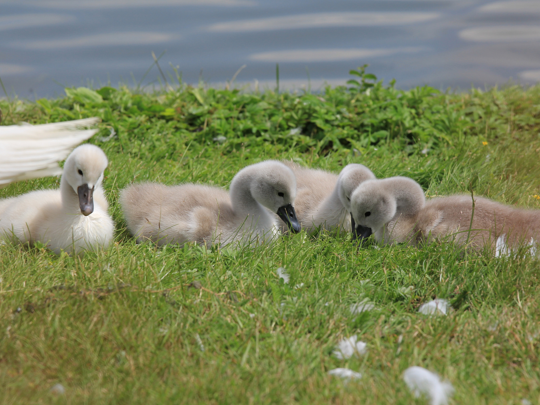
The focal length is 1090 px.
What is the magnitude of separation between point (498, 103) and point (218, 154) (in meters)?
4.28

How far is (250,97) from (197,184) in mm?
4429

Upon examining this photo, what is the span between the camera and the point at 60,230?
6.57 metres

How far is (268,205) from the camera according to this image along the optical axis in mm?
7481

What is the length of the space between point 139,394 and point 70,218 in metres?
2.58

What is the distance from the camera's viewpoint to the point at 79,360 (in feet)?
14.9

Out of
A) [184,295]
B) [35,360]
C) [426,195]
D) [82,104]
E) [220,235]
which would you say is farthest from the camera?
[82,104]

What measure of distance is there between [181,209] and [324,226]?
118 centimetres

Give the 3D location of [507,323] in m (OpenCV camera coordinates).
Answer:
(1.11, 0.56, 5.08)

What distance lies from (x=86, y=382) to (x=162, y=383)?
1.01 ft

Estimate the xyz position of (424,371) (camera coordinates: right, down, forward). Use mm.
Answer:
(615, 672, 4340)

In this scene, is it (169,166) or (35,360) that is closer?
(35,360)

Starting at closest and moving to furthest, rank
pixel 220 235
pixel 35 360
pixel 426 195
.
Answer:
pixel 35 360
pixel 220 235
pixel 426 195

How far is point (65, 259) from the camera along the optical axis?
249 inches

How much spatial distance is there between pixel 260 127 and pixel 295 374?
7.22 m

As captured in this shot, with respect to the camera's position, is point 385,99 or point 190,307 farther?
point 385,99

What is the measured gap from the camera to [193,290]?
556 centimetres

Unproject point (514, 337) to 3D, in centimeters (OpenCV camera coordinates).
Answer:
(111, 61, 497)

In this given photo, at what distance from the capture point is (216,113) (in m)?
11.7

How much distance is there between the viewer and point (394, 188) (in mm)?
7389

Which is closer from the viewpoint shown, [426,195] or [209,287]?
[209,287]

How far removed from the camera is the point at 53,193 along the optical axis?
7478 millimetres

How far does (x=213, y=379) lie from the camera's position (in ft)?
14.2
